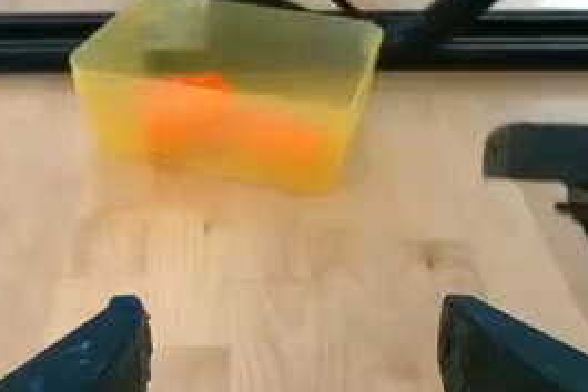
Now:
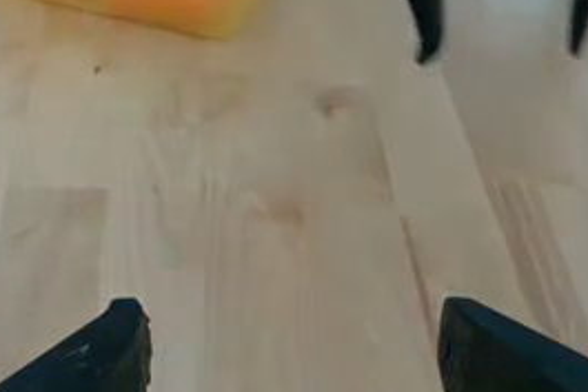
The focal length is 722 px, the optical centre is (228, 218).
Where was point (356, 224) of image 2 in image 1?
hidden
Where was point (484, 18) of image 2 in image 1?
hidden
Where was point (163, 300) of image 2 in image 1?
out of view
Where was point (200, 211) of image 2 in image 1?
[320, 368]
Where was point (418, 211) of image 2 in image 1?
hidden
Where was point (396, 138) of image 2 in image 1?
[500, 290]
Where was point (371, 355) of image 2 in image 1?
out of view
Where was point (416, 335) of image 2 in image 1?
out of view
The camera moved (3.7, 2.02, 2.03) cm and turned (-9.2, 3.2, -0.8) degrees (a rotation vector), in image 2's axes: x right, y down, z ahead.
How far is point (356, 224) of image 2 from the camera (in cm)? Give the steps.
Same point in image 1: hidden, so can't triangulate
Estimated depth ≈ 33.7 cm
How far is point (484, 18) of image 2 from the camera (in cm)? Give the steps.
Same point in image 1: hidden, so can't triangulate
Estimated depth ≈ 45.4 cm
